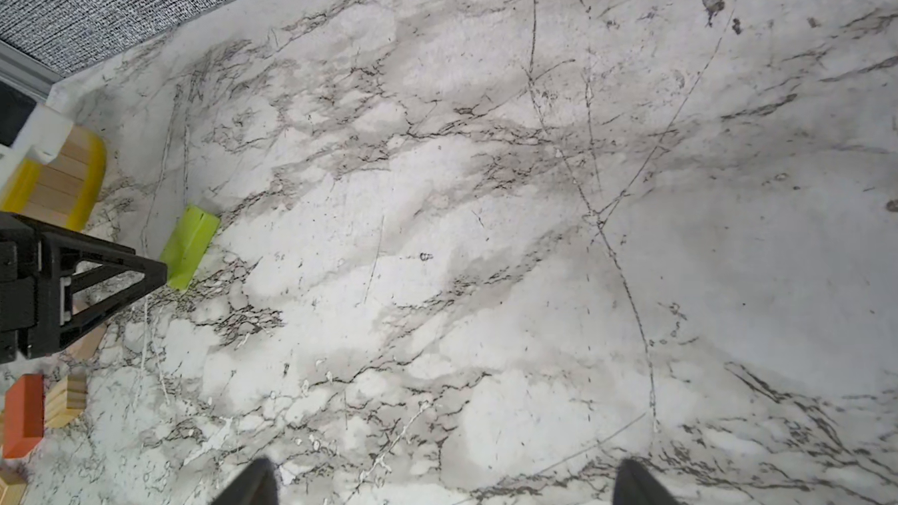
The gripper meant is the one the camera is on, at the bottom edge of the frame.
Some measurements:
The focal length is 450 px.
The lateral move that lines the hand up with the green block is 8 inches left.
